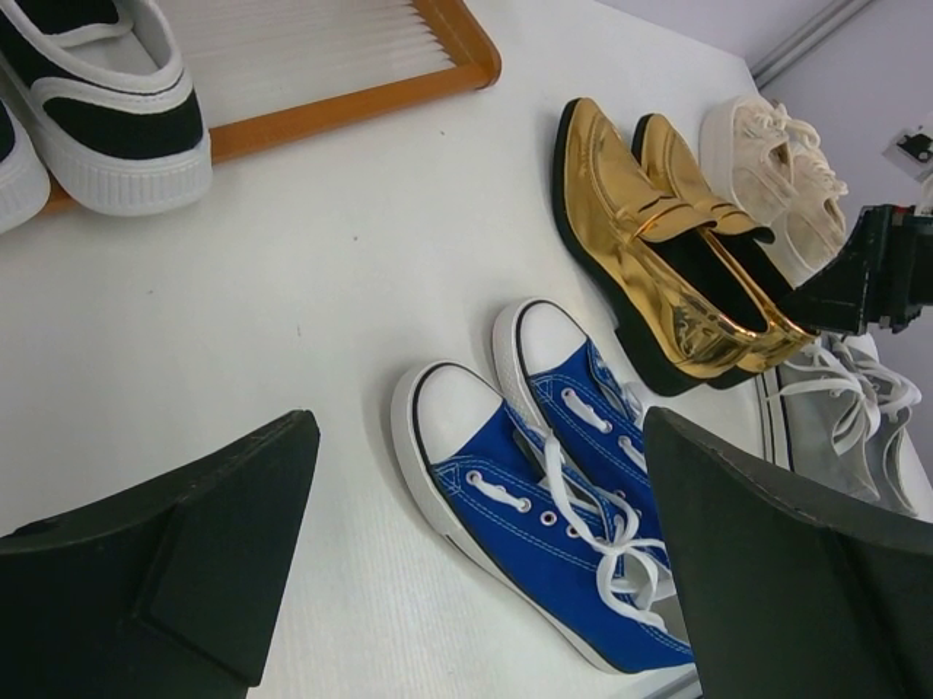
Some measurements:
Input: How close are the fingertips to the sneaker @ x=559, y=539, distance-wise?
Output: 21.4 cm
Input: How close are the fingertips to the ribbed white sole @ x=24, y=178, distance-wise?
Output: 23.3 cm
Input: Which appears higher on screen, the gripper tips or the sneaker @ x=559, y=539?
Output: the gripper tips
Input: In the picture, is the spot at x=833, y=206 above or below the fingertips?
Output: above
